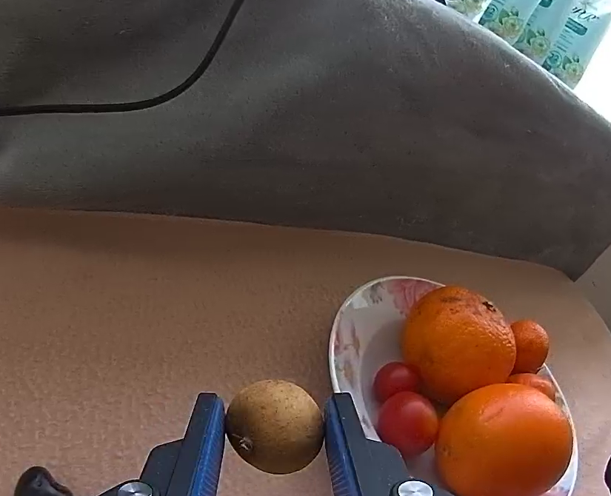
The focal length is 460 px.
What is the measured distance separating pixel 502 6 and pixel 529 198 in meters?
0.254

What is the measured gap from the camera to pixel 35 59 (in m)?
0.186

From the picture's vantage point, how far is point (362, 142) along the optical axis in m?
0.274

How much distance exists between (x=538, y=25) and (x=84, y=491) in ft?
2.062

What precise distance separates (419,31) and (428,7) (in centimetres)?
2.1

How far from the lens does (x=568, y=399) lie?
318 mm

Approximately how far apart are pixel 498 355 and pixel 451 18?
0.681ft

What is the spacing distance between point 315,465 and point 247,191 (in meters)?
0.159

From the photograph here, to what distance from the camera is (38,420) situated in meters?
0.161

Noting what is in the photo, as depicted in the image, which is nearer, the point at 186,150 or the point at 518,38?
the point at 186,150

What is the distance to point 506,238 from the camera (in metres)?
0.412

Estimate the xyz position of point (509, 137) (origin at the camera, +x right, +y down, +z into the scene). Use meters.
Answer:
(0.157, -0.087, 0.320)

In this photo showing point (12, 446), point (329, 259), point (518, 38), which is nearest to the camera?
point (12, 446)

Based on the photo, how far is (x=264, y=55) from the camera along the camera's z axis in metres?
0.227

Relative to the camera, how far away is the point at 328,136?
261 millimetres

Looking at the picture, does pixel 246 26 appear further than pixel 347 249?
No

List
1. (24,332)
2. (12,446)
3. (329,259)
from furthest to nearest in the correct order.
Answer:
(329,259), (24,332), (12,446)

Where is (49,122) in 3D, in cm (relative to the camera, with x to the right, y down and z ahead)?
(-13.5, -7.1, 21.0)

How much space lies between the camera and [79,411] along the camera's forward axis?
6.84 inches

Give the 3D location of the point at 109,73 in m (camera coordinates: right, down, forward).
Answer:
(-0.099, -0.092, 0.207)

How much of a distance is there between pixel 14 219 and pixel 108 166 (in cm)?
7.3

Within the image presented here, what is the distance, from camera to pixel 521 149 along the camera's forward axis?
0.334 metres

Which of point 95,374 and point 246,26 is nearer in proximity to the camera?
point 95,374
